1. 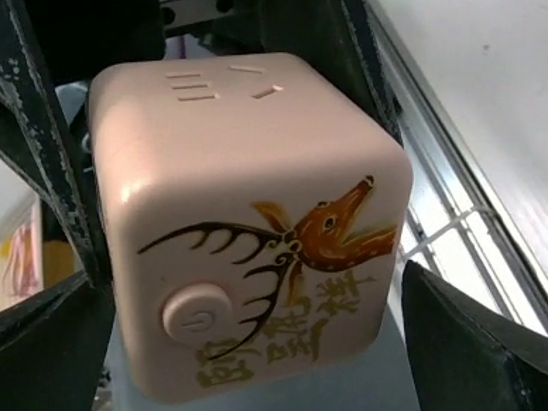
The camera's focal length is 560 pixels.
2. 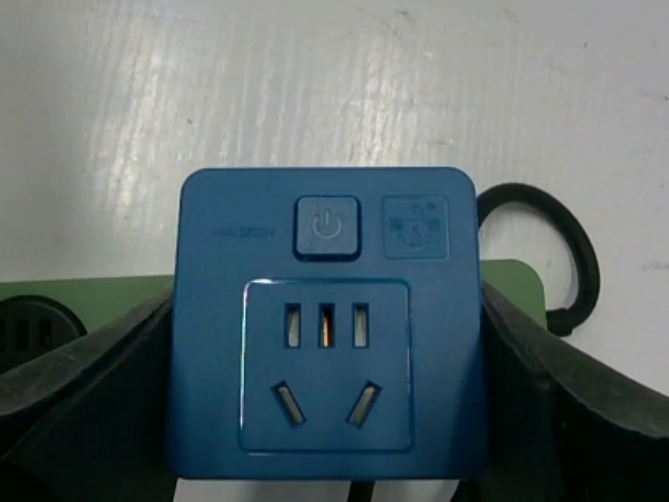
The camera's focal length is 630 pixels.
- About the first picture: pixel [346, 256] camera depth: 110 millimetres
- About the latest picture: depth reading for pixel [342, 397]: 114 millimetres
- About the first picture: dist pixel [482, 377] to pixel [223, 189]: 51 millimetres
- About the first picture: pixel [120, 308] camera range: 104 millimetres
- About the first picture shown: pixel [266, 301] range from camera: 109 millimetres
